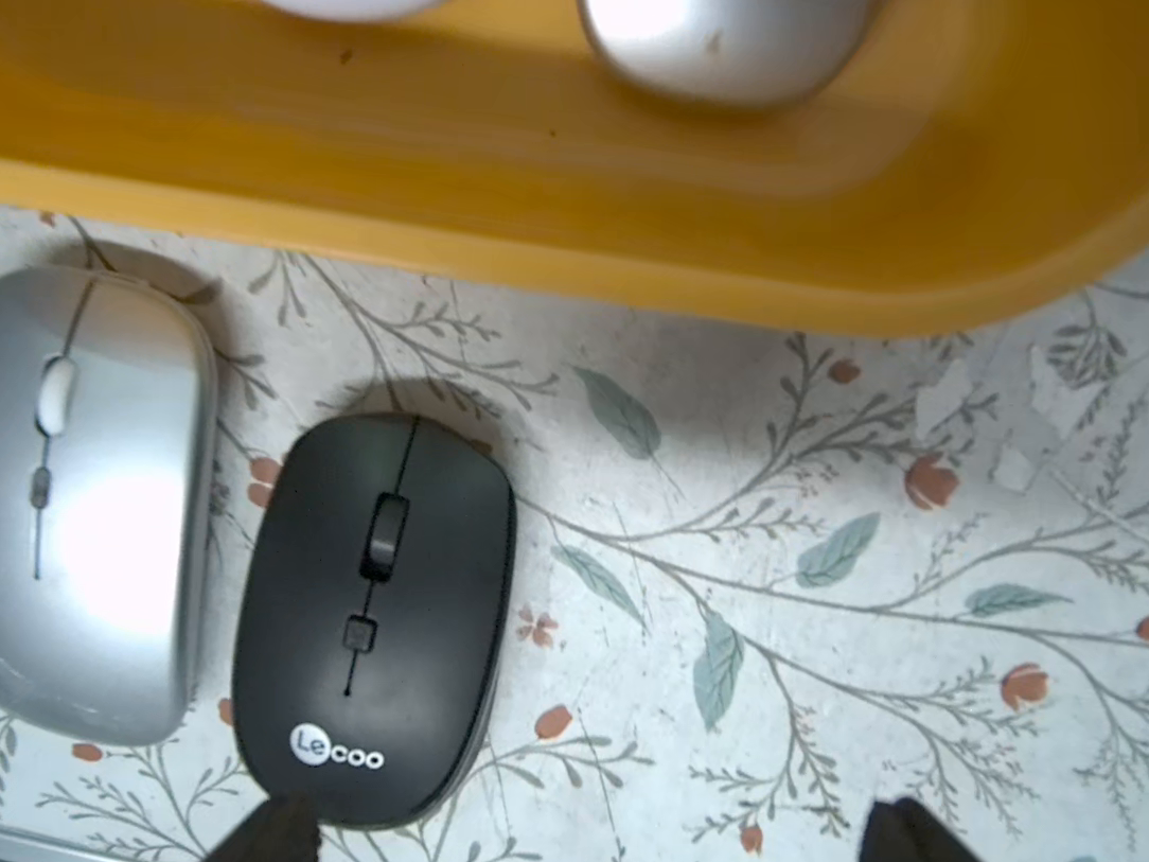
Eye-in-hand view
The span of the black mouse at (384,549) from edge to edge is 0.057 meters.
The estimate for the length of the black mouse at (384,549) is 0.089 meters.
The grey mouse at (80,394) is at a depth of 0.153 meters.
